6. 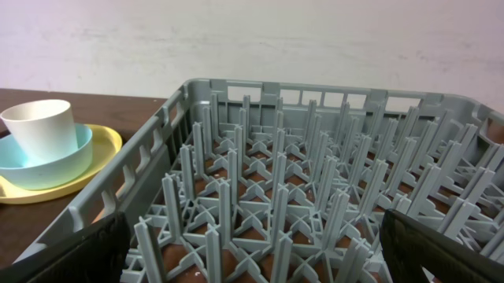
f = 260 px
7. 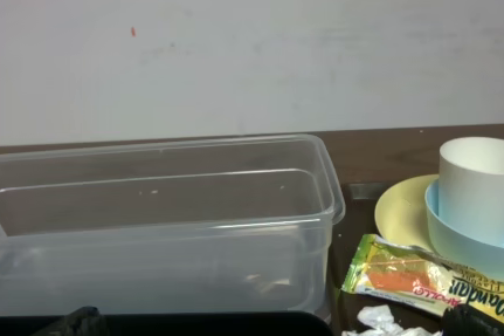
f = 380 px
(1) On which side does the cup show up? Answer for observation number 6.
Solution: left
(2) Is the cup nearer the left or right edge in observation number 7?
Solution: right
